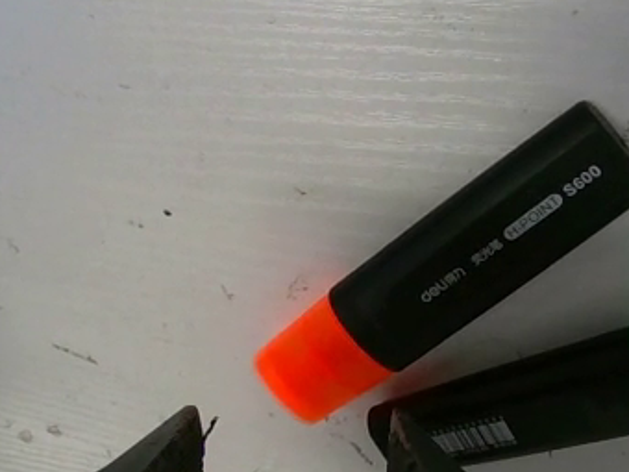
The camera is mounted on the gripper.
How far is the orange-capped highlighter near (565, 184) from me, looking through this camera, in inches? Estimated at 5.8 inches.
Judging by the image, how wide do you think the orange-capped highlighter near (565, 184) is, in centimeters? About 2.5 centimeters across.
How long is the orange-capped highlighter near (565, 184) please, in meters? Somewhere around 0.103 meters.
